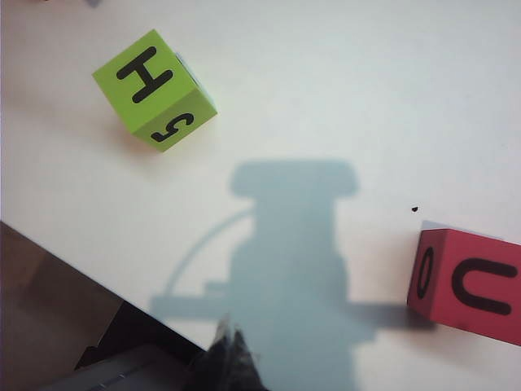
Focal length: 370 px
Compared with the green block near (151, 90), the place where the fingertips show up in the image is lower.
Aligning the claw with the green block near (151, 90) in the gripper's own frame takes 6.6cm left and 1.6cm up.
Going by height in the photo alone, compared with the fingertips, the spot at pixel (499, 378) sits lower.
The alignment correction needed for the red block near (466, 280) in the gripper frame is 11.3cm right and 5.9cm down.
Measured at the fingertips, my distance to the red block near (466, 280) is 15.2cm.
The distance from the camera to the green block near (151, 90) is 23.3cm.
